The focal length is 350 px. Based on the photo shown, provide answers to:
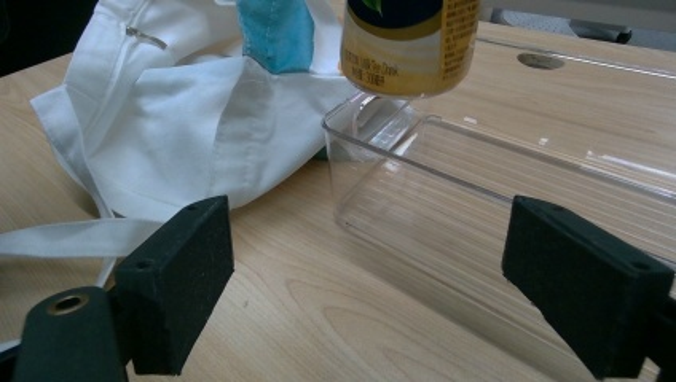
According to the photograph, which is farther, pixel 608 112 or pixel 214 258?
pixel 608 112

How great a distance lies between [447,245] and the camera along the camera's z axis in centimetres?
21.8

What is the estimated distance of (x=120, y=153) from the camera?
296 mm

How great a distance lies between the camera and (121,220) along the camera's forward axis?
20.6cm

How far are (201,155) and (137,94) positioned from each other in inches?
3.96

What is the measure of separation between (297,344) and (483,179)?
0.584 ft

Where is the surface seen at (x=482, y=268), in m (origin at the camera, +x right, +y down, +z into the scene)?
(0.087, 0.046, 0.207)

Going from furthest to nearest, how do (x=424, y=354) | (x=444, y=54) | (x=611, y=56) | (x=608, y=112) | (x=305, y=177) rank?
(x=611, y=56)
(x=608, y=112)
(x=305, y=177)
(x=424, y=354)
(x=444, y=54)

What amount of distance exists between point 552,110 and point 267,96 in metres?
0.263

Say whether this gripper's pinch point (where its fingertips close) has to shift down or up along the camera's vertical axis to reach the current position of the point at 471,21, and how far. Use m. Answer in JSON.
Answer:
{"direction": "up", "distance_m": 0.075}

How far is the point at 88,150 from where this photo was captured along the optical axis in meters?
0.288

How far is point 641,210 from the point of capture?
0.231 metres

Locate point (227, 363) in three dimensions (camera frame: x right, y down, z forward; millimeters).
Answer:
(-56, 88, 175)

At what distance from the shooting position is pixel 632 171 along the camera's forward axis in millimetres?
258

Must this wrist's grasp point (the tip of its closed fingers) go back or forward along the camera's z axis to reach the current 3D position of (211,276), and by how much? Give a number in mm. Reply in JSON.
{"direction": "back", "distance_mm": 28}

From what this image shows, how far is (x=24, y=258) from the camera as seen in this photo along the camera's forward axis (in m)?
0.231

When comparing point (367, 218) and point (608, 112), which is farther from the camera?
point (608, 112)

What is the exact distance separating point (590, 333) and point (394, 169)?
0.381 feet

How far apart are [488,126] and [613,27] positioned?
1.978m

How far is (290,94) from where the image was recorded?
229 millimetres

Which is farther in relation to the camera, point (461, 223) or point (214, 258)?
point (461, 223)

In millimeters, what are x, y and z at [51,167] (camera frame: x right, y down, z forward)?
(-250, -20, 301)

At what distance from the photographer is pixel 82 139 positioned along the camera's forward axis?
0.234 meters

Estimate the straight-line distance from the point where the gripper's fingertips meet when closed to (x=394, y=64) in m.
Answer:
0.069

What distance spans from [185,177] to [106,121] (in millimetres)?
98

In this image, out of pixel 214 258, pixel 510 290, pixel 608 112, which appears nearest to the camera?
pixel 214 258

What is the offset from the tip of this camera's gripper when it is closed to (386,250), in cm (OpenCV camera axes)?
(2.2, 3.2, 10.7)
